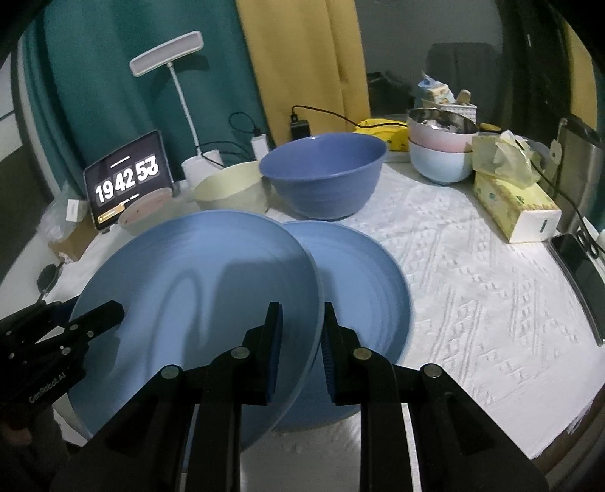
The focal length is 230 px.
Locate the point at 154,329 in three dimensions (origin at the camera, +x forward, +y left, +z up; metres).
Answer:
(0.151, 0.116, -0.066)

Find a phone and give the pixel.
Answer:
[582,276]

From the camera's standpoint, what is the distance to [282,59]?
33.9 centimetres

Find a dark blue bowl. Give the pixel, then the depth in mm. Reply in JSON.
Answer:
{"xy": [325, 178], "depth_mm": 215}

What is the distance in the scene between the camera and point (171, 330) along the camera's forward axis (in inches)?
6.08

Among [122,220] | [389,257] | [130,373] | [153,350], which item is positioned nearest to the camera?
[130,373]

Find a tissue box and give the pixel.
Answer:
(514, 204)

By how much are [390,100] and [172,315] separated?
2.601 ft

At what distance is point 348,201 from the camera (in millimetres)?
251

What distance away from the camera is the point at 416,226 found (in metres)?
0.256

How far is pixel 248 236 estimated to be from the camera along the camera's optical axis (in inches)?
7.13

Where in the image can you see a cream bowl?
(231,189)

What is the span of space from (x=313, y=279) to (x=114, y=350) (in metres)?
0.164

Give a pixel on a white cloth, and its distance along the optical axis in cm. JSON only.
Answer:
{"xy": [473, 295], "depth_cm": 16.8}

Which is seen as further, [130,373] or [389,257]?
[389,257]

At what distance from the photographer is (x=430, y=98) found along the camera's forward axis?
0.339 metres

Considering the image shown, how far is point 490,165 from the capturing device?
0.207 m

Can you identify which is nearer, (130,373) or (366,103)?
(130,373)

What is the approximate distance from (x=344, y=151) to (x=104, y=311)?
0.350 m

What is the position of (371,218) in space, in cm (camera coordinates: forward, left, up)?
(28.5, -9.3, 3.6)

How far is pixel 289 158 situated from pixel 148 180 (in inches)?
14.17

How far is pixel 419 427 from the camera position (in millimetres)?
49
